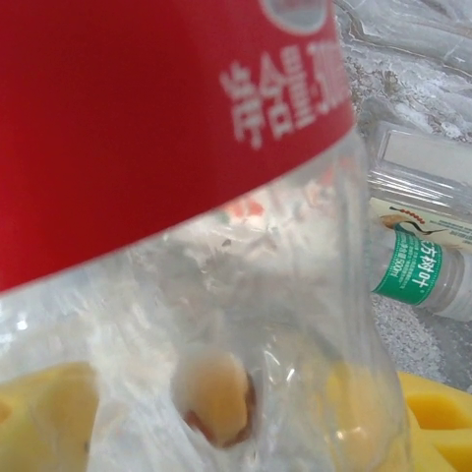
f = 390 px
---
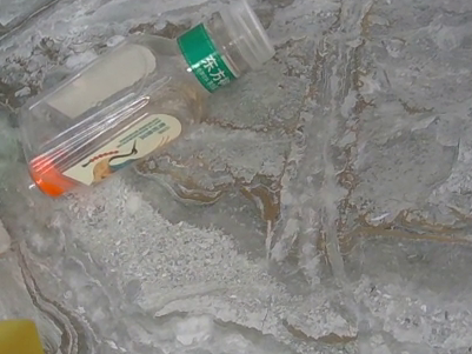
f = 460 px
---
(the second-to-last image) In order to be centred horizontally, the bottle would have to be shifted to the left.
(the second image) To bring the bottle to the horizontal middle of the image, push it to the right.
